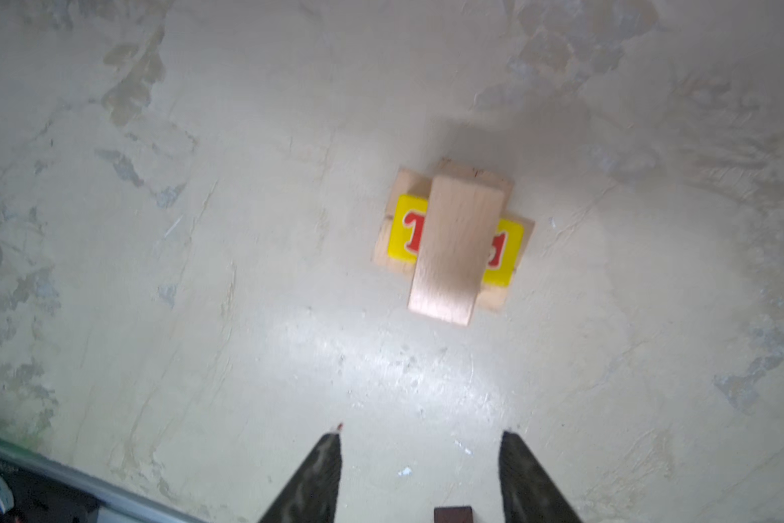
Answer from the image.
(1) Robot: what's my move to the pale wood block near (464,209) in my own frame, on all axes? Round it.
Solution: To get to the pale wood block near (464,209): 0.02 metres right, 0.04 metres up and 0.07 metres forward.
